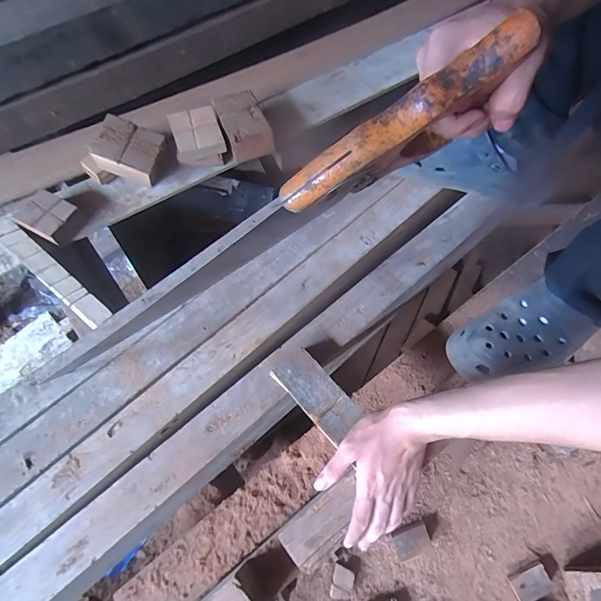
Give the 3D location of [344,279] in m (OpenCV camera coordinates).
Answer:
(0.064, -0.028, 0.532)

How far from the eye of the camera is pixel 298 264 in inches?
20.54

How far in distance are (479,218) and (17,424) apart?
0.645 metres

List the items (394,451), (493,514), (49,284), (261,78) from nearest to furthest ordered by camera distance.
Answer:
(394,451) < (49,284) < (493,514) < (261,78)

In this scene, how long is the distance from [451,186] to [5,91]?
2.654 feet

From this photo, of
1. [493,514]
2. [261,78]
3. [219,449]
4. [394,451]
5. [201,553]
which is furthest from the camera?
[261,78]

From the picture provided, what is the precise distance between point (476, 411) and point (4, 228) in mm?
803

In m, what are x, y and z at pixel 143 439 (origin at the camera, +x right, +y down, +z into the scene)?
(-0.176, 0.158, 0.437)

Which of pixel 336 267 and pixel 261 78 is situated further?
pixel 261 78

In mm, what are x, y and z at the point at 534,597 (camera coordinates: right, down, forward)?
(442, 562, 666)

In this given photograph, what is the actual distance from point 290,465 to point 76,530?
24.1cm

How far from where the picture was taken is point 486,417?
0.303 m

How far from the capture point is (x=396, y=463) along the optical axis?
1.213 feet

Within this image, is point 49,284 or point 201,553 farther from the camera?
point 49,284

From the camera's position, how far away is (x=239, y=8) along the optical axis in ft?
2.861

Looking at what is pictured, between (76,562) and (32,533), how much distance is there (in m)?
0.056

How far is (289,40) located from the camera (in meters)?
0.977

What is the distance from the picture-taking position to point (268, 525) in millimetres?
478

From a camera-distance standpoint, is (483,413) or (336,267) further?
(336,267)

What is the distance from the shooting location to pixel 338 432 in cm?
40.8

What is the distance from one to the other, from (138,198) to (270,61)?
510 millimetres

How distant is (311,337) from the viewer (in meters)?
0.477

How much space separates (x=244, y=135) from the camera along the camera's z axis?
2.440ft
